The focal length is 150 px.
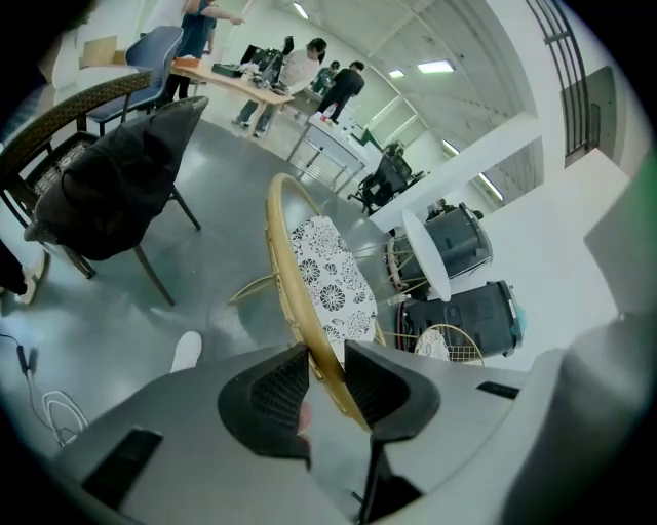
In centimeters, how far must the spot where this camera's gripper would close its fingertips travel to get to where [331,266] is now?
35.1

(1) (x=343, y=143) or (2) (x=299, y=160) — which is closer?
(1) (x=343, y=143)

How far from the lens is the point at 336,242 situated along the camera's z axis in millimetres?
490

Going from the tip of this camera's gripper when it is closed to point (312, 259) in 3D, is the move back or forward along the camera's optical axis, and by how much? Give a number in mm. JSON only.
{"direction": "forward", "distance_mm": 308}

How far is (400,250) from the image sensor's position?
1.701 metres

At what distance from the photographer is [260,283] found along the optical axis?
0.812 m

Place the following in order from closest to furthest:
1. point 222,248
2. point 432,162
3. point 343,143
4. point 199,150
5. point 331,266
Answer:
point 331,266
point 222,248
point 199,150
point 343,143
point 432,162

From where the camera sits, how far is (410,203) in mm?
1627

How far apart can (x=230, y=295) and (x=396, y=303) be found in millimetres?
1386

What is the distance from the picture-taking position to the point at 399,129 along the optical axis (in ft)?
14.730

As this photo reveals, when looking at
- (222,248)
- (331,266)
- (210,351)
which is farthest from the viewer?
(222,248)

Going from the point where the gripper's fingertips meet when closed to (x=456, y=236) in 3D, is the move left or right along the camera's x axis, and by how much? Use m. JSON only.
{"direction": "right", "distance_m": 1.210}

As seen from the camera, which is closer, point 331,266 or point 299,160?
point 331,266

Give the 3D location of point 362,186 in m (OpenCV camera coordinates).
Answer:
(0.550, -1.195, 2.209)

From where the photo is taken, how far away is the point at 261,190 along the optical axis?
1.061 metres

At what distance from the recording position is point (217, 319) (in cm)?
60.9

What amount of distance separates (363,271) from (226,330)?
3.815 feet

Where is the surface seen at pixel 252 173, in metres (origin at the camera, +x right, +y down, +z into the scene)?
(-0.595, -0.718, 1.068)

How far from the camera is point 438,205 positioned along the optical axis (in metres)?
3.516

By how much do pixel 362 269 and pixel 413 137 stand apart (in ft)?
21.663

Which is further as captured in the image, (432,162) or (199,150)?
(432,162)

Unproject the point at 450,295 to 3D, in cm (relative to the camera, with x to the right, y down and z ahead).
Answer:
(61.6, 16.1, 65.2)

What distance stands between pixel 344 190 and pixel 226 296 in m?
2.433

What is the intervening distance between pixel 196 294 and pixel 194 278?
81 millimetres

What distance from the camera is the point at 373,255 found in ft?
5.344

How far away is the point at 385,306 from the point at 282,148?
258.2 centimetres

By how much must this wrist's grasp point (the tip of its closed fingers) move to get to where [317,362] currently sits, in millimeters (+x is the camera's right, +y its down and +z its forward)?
(-14, 12, -17)
